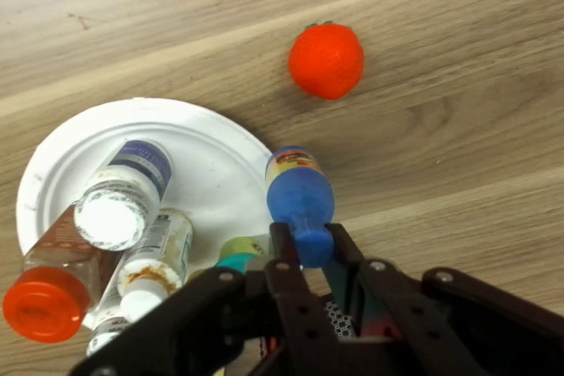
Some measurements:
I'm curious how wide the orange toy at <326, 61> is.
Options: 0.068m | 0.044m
0.044m
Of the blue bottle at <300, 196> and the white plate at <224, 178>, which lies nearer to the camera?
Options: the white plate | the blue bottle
the blue bottle
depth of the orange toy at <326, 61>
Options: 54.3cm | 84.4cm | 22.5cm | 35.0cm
22.5cm
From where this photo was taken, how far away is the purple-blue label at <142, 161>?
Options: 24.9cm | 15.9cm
24.9cm
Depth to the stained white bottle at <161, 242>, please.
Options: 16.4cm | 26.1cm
26.1cm
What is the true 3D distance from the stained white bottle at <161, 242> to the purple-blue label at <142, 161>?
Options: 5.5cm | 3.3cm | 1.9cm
5.5cm
